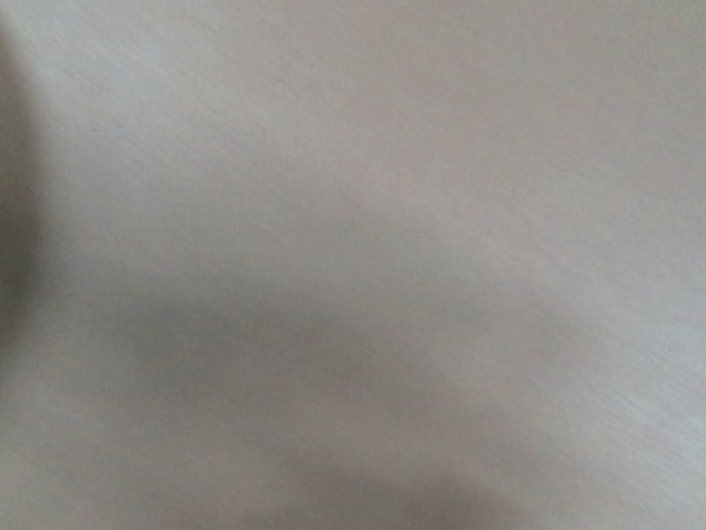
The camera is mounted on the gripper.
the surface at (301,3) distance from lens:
20.5 cm
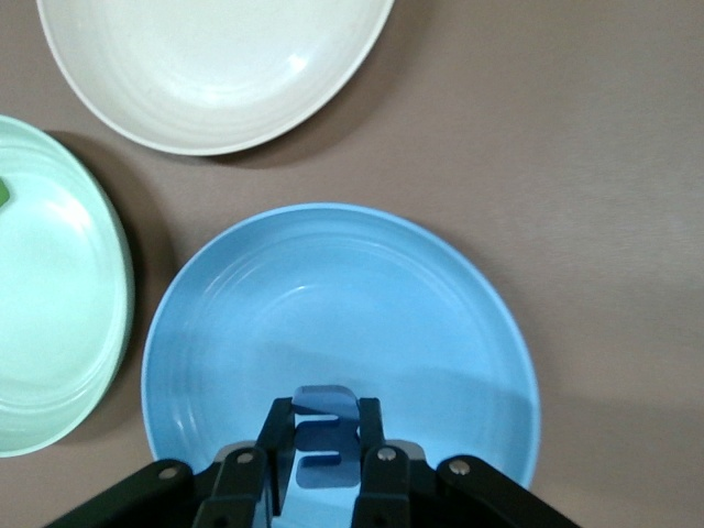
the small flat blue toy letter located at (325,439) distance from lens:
13.8 cm
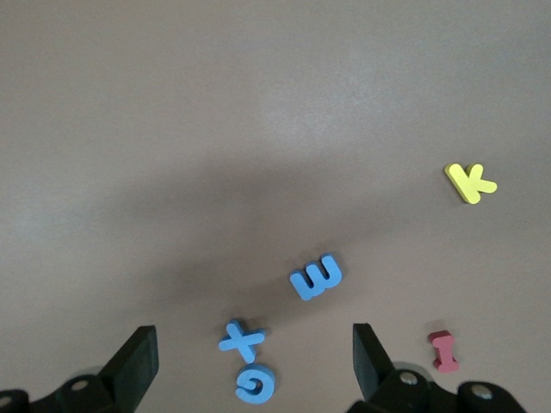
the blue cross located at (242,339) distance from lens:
26.2 cm
